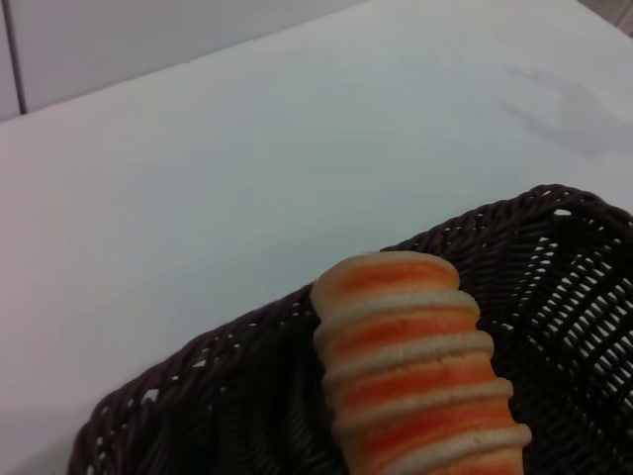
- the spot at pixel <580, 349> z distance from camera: 341mm.
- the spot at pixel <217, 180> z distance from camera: 399mm.
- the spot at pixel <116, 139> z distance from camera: 401mm.
